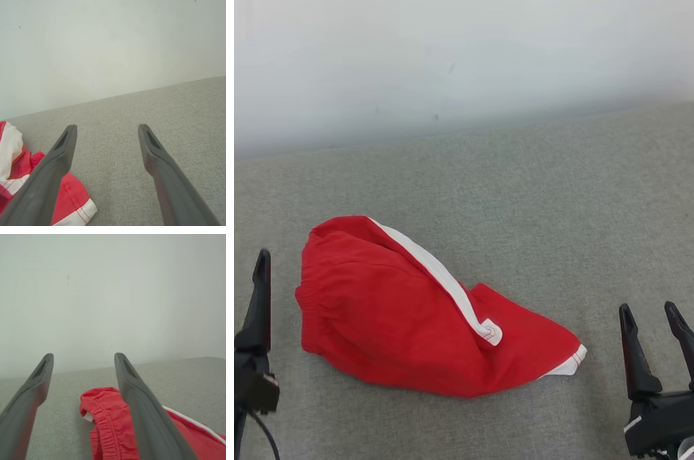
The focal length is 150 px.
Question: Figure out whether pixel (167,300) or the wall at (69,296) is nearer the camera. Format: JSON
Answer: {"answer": "wall at (69,296)"}

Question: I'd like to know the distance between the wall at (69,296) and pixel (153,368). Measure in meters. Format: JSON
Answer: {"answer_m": 0.34}

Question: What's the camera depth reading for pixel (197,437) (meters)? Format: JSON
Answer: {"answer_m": 0.22}

